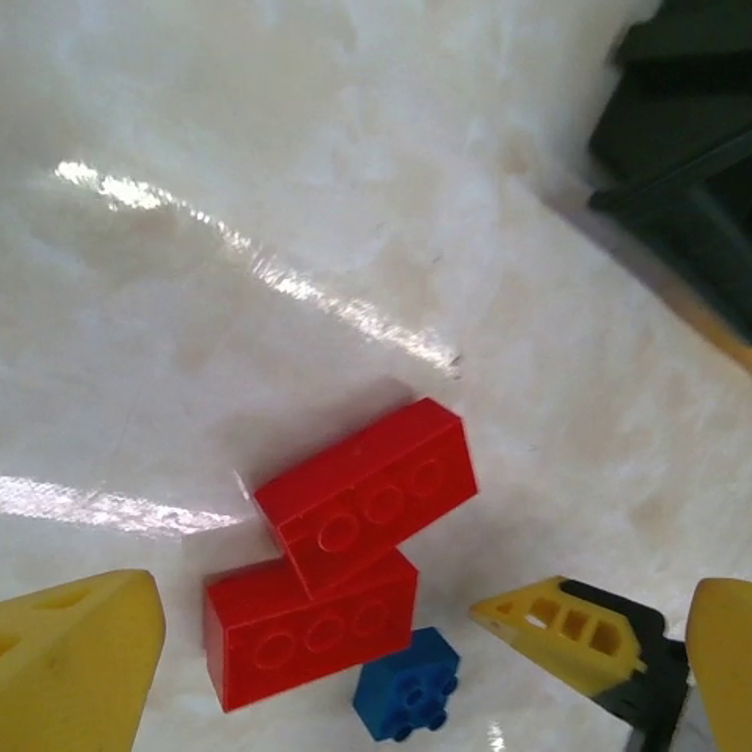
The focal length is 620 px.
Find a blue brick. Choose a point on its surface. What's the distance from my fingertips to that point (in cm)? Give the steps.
Where the fingertips would meet: at (425, 606), depth ≈ 9.4 cm
Blue brick: at (404, 688), depth ≈ 22.0 cm
Forward = object depth − fingertip depth = 22.0 − 9.4 = 12.6 cm
Right of the fingertips ≈ -0.6 cm
Down from the fingertips ≈ 7.6 cm
Straight-line distance = √(forward² + right² + down²) = √(12.6² + (-0.6)² + 7.6²) = 14.7 cm
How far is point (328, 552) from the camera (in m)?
0.180
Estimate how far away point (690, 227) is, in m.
0.193
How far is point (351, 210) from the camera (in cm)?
17.2
